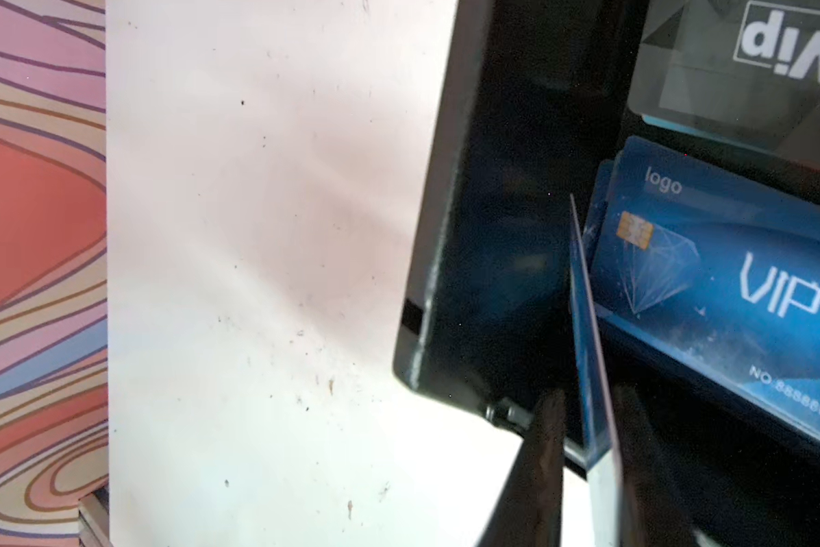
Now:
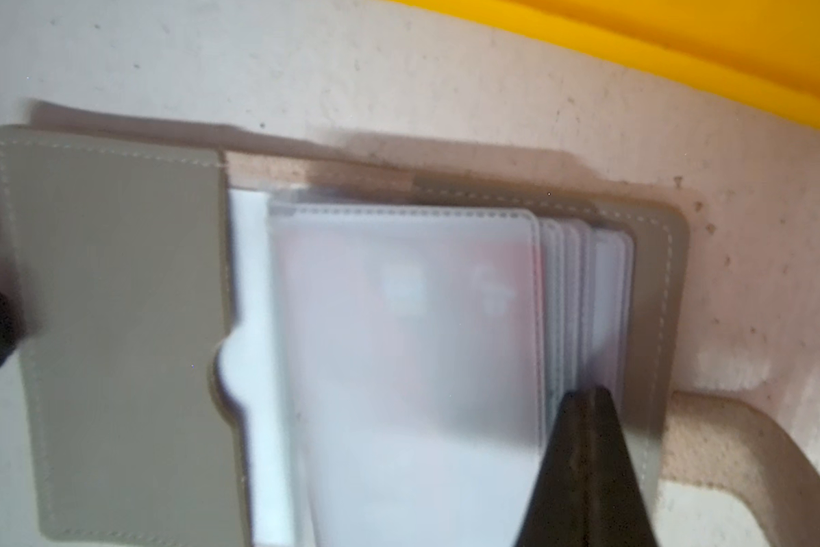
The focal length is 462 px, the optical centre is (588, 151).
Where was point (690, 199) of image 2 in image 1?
out of view
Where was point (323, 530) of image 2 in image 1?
out of view
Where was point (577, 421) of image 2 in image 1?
on the gripper
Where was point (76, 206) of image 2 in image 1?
out of view
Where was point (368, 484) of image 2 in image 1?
out of view
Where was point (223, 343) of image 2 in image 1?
out of view
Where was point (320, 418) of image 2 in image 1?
out of view
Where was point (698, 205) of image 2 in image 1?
out of view
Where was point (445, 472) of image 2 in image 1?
out of view
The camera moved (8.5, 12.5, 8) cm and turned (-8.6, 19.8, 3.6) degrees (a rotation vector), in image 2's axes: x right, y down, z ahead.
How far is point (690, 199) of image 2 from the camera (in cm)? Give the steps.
Match in image 1: out of view, so can't triangulate
Depth by eye ≈ 9.4 cm
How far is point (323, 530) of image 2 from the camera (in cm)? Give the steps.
Match in image 1: out of view, so can't triangulate
Depth by eye ≈ 10.8 cm
